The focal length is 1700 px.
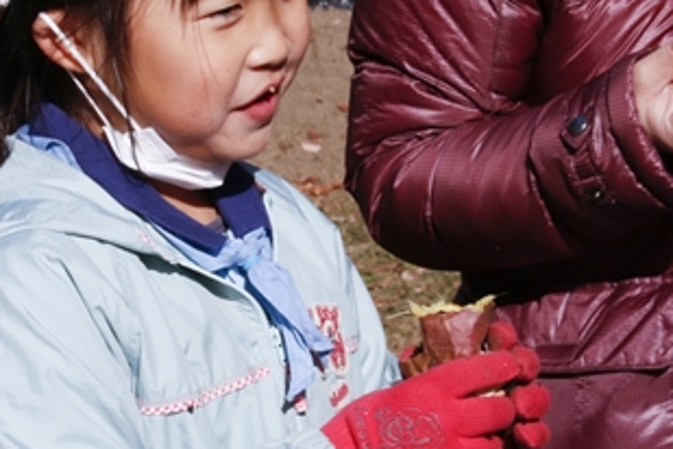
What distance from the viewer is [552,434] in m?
2.39

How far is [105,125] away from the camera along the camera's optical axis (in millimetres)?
2182

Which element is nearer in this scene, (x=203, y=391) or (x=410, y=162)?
(x=203, y=391)

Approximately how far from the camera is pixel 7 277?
1912 mm

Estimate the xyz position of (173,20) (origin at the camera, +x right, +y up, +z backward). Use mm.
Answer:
(-199, 248, -2069)

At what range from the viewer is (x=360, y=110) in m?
2.52

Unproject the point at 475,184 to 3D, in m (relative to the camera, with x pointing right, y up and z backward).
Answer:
(0.19, 0.06, -2.32)

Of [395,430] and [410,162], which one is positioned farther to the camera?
[410,162]

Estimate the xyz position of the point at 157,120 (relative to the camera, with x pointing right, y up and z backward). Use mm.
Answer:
(-222, 129, -2114)

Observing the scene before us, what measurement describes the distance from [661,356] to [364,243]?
502 cm

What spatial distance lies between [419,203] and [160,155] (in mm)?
414

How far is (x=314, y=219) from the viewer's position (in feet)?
8.05

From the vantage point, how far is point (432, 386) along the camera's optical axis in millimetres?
2056

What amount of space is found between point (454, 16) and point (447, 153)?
19 cm

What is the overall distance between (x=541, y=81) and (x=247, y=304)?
57 centimetres

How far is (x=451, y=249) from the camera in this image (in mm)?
2404

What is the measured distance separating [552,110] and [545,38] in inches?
5.4

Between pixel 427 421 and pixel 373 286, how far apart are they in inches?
191

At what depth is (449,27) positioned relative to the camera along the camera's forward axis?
94.2 inches

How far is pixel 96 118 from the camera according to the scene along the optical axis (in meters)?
2.20

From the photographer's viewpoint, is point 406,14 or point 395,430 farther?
point 406,14
